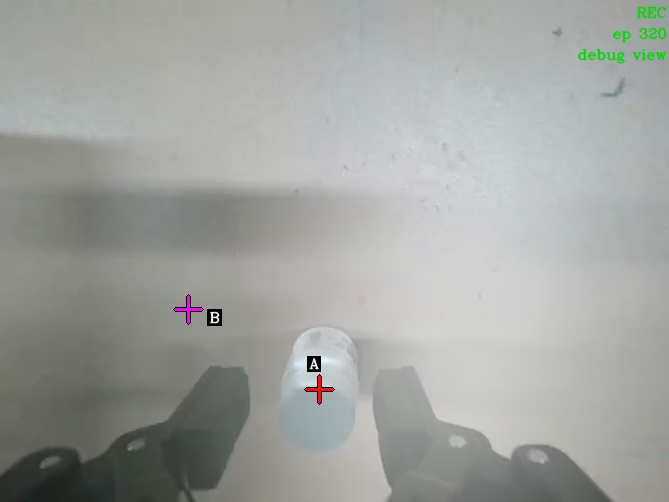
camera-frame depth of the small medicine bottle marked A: 14.5 centimeters
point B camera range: 19.9 centimeters
